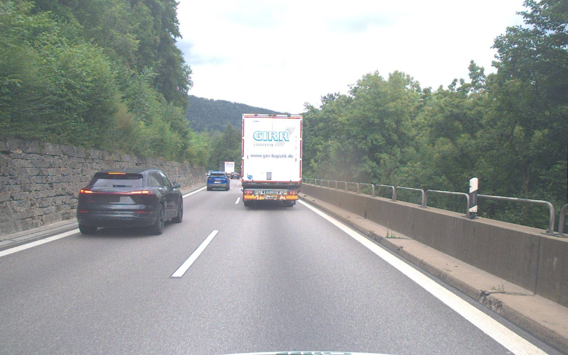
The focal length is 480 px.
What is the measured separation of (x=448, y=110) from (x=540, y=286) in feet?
55.0

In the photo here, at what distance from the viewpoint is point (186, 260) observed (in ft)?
28.0

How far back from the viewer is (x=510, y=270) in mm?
6662

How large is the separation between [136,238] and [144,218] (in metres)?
0.47

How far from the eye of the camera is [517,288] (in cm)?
618

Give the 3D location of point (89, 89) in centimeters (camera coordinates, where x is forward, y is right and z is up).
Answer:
(1736, -723, 294)

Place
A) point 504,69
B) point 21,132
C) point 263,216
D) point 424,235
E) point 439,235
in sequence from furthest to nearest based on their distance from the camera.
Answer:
point 263,216
point 504,69
point 21,132
point 424,235
point 439,235

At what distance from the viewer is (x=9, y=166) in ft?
38.5

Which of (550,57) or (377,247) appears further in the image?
(550,57)

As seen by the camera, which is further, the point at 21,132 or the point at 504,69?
the point at 504,69

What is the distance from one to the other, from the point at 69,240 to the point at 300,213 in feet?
33.7

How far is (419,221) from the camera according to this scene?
10695 millimetres

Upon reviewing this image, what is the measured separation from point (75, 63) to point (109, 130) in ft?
15.7

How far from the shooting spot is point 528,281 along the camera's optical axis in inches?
245

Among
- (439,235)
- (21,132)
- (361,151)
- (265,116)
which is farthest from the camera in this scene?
(361,151)

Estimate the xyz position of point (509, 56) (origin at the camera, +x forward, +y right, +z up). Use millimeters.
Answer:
(14892, 6878, 3518)

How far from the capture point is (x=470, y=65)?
73.7ft

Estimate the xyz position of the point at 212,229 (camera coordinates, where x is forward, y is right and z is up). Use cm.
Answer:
(1364, -218, -150)

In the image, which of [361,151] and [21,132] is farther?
[361,151]

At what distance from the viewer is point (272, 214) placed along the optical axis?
19.0 m

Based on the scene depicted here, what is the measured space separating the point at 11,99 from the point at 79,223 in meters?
4.29

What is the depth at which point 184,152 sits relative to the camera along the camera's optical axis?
43540 mm

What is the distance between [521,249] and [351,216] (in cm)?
1041
